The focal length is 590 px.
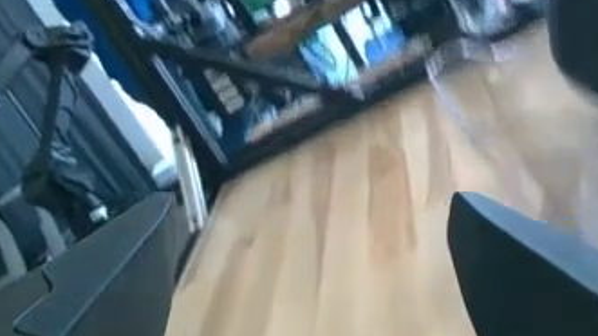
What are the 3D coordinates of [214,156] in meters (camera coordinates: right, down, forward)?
(-0.122, -0.018, 0.841)

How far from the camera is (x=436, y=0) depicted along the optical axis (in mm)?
694

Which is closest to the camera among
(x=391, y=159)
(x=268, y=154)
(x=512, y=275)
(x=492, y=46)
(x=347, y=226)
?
(x=512, y=275)

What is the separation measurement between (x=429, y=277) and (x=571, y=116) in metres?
0.194

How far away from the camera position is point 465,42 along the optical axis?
0.711m

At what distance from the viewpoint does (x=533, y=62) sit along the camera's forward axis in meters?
0.623

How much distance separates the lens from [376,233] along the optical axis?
513 mm

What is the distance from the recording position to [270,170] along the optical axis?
791mm

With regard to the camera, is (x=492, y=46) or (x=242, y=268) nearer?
(x=242, y=268)

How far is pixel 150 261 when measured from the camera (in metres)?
0.085

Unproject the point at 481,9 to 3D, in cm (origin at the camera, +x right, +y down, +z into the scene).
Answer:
(22.5, -19.6, 72.4)

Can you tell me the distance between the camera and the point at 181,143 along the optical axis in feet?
2.682

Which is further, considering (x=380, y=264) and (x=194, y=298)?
(x=194, y=298)

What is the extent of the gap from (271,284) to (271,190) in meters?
0.209

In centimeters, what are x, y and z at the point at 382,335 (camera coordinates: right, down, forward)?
(5.5, 11.1, 40.4)

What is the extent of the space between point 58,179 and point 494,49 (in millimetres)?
657

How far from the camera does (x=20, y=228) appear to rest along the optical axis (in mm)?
2316

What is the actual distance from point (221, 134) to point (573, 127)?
509 mm

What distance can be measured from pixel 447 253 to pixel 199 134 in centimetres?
47.5

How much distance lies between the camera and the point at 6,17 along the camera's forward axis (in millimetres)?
3004

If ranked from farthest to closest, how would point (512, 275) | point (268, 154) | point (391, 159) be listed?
1. point (268, 154)
2. point (391, 159)
3. point (512, 275)

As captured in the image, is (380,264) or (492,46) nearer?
(380,264)
